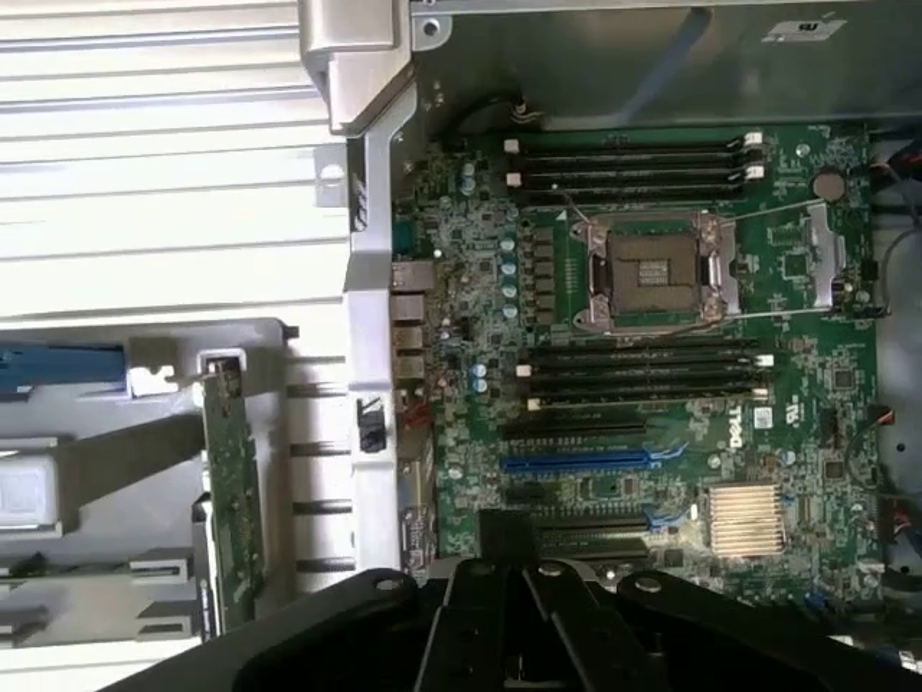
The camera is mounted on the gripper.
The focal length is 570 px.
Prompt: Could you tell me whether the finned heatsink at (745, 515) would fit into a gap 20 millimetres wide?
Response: No.

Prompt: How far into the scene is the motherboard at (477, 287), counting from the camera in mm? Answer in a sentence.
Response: The depth is 356 millimetres.

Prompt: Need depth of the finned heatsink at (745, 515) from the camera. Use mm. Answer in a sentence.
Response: It's about 352 millimetres away.

